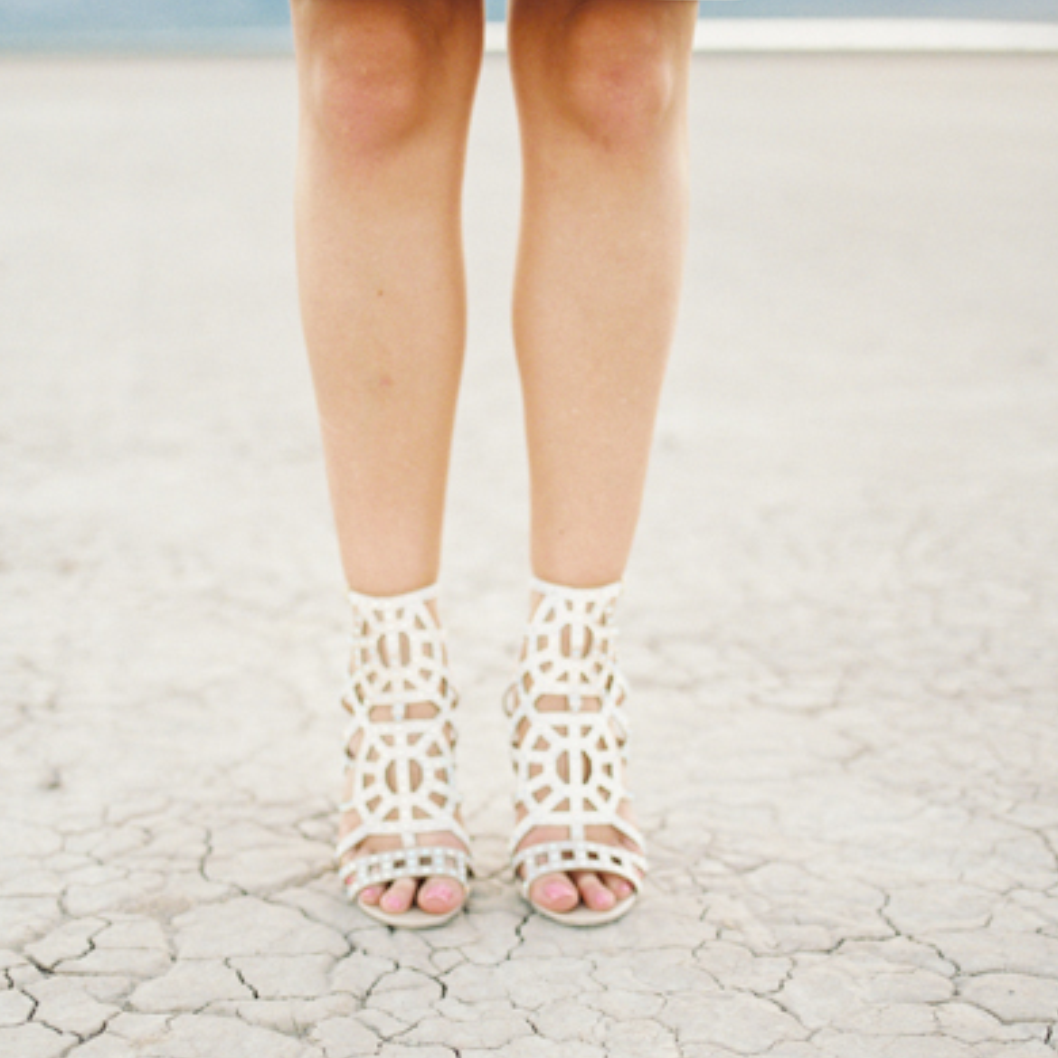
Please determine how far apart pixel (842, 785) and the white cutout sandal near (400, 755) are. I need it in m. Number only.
0.3
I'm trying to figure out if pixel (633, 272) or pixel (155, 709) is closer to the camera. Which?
pixel (633, 272)
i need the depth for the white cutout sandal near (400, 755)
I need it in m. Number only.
1.6
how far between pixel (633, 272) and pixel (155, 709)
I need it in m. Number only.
0.5
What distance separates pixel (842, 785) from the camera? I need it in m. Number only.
1.7
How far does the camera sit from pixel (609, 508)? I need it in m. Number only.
1.6
